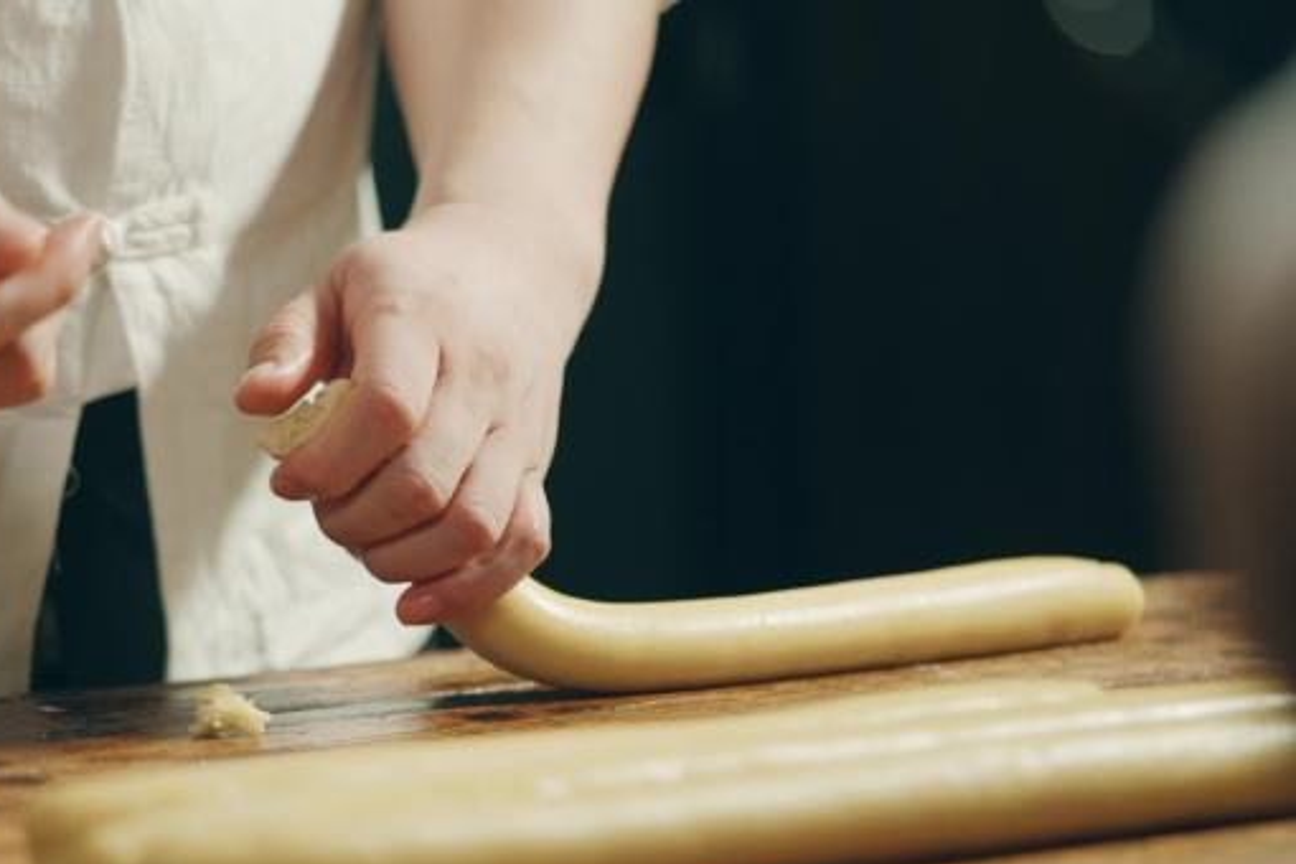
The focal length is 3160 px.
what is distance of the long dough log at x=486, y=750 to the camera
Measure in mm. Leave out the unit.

864

